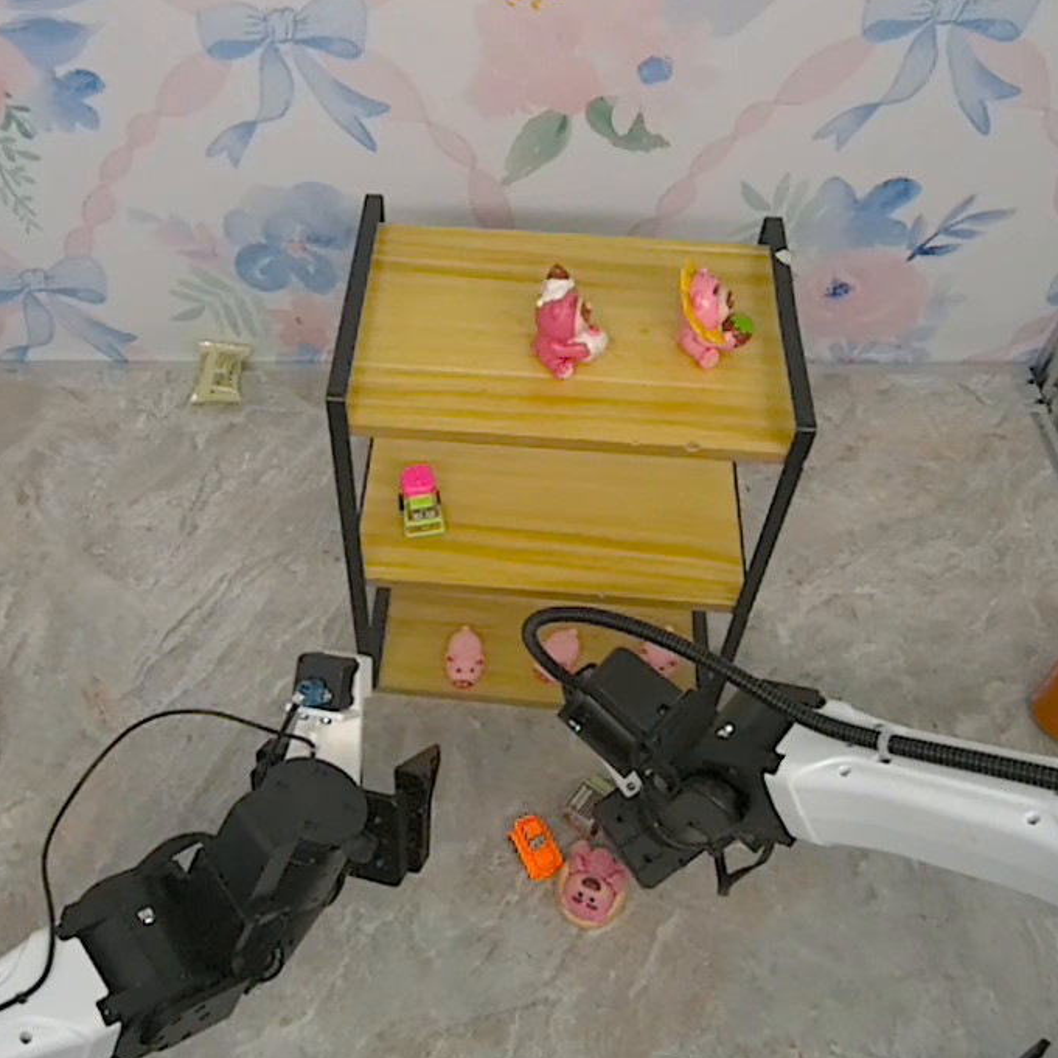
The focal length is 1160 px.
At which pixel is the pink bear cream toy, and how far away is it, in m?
(567, 336), 0.728 m
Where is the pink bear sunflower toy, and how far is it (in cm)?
(709, 325), 72.3 cm
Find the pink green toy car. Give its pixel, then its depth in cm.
(420, 496), 86.7 cm
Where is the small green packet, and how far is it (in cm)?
(218, 384), 119.8 cm
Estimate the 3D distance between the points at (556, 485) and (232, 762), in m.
0.349
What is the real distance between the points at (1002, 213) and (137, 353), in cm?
88.4
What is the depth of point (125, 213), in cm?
111.4
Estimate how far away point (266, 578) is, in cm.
106.2
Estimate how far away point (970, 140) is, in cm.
104.9
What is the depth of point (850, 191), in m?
1.098
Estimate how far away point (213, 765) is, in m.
0.950
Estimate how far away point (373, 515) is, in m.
0.895
